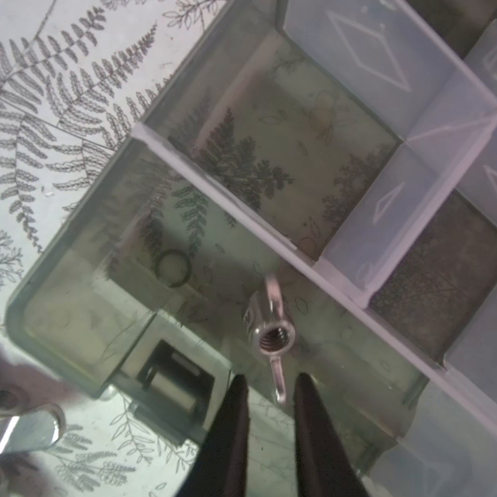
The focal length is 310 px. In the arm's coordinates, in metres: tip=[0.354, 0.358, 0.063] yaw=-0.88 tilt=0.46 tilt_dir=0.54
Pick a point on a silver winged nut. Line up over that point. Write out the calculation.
Silver winged nut: pixel (270, 330)
Going straight down, the gripper lands at: (262, 354)
Gap right in the picture ~ 0.003 m
Gap up in the picture ~ 0.008 m
Picture right, in the arm's axes = (cos(yaw), sin(yaw)) = (cos(-0.88), sin(-0.88)) = (0.637, -0.771)
Picture up, in the arm's axes = (-sin(yaw), cos(yaw)) = (0.771, 0.637)
Move = gap right * picture right + gap up * picture up = 0.003 * (0.637, -0.771) + 0.008 * (0.771, 0.637) = (0.008, 0.003) m
Target = tip + move = (0.354, 0.358) + (0.008, 0.003) = (0.362, 0.361) m
Distance to move = sqrt(0.008**2 + 0.003**2) = 0.009 m
Lined up already (within 0.02 m)? 0.009 < 0.02, so yes
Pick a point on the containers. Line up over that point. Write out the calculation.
Containers: pixel (361, 54)
Going straight down, the gripper lands at: (262, 354)
Gap right in the picture ~ 0.034 m
Gap up in the picture ~ 0.102 m
Picture right, in the arm's axes = (cos(yaw), sin(yaw)) = (cos(-0.88), sin(-0.88)) = (0.637, -0.771)
Picture up, in the arm's axes = (-sin(yaw), cos(yaw)) = (0.771, 0.637)
Move = gap right * picture right + gap up * picture up = 0.034 * (0.637, -0.771) + 0.102 * (0.771, 0.637) = (0.100, 0.039) m
Target = tip + move = (0.354, 0.358) + (0.100, 0.039) = (0.454, 0.397) m
Distance to move = sqrt(0.100**2 + 0.039**2) = 0.107 m
Lined up already (within 0.02 m)? 0.107 >= 0.02, so no
